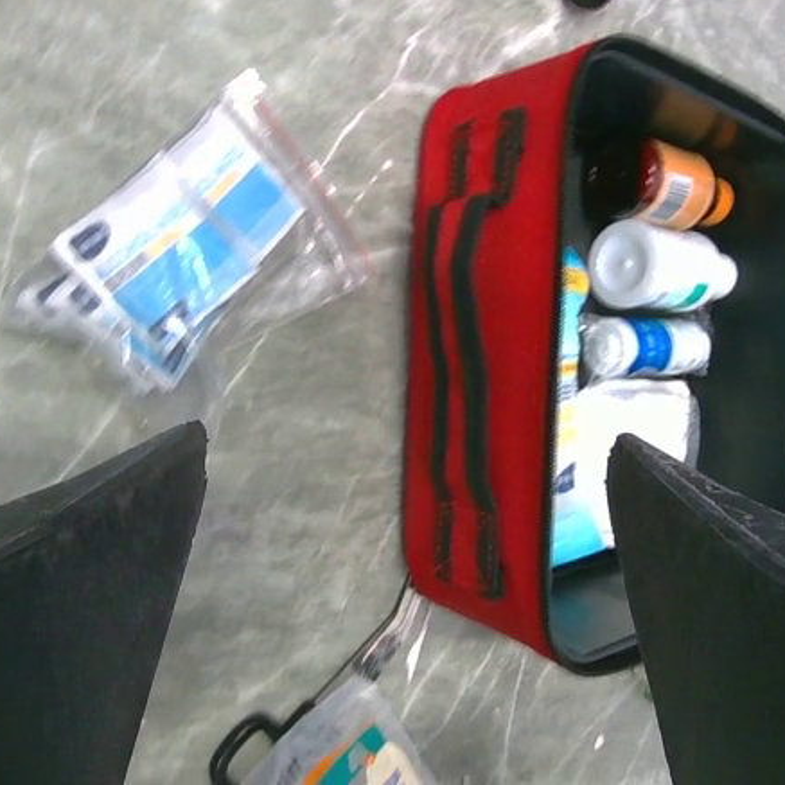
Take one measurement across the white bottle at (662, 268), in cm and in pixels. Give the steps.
Physical size ≈ 4.1 cm
Edge pixels: (660, 309), (665, 230)
Apparent size = √((665 - 660)² + (309 - 230)²) = 79 px
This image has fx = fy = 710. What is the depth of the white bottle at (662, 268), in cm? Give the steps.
Depth = focal length × physical size / apparent size = 710 × 4.1 / 79 = 36.8 cm
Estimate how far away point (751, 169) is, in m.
0.405
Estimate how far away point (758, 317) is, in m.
0.414
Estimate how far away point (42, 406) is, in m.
0.229
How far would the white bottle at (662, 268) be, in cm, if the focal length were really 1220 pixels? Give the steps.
Depth = focal length × physical size / apparent size = 1220 × 4.1 / 79 = 63.3 cm
